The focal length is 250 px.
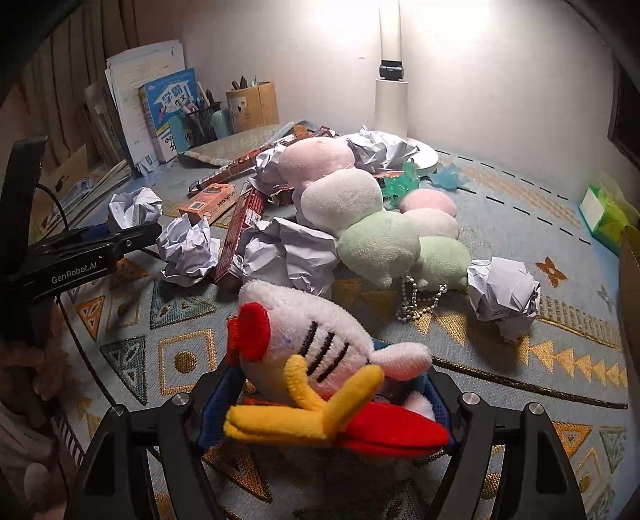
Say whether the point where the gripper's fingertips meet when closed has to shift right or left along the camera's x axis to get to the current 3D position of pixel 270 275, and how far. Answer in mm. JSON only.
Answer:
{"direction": "left", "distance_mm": 29}

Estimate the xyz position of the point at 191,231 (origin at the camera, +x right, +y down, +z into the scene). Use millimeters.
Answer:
(-103, -38, 172)

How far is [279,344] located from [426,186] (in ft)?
0.877

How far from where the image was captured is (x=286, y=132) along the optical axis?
1.234 feet

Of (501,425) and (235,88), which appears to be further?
(235,88)

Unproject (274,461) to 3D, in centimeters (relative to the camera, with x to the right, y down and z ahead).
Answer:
(-2.4, 9.3, 9.8)

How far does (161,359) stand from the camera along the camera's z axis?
138 millimetres

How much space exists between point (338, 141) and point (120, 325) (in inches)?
9.07

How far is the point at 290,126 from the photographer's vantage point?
0.378m

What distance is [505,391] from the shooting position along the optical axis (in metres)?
0.108

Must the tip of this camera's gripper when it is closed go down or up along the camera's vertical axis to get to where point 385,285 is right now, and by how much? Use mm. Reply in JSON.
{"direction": "up", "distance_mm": 33}

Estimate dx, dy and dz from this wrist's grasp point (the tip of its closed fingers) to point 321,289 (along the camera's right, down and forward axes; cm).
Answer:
(-0.1, -3.0, 1.2)

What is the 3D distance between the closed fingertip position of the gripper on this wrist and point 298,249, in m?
0.055

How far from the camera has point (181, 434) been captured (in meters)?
0.053

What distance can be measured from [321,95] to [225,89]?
0.241m

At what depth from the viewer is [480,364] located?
12.4cm

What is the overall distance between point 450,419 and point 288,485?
3.37 inches

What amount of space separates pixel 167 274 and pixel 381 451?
19.0 cm

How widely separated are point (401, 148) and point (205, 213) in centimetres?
22.3

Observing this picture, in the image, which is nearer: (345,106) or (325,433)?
(325,433)

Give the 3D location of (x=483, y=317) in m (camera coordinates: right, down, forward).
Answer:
(0.097, 0.023, 0.124)

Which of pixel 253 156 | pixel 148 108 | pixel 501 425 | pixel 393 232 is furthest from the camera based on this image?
pixel 148 108

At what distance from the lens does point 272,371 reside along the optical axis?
0.079 meters

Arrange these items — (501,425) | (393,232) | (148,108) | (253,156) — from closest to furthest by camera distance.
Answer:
(501,425)
(393,232)
(253,156)
(148,108)

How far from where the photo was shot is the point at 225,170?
0.285 meters

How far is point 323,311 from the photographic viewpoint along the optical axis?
3.37 inches

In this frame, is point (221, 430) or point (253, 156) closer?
point (221, 430)
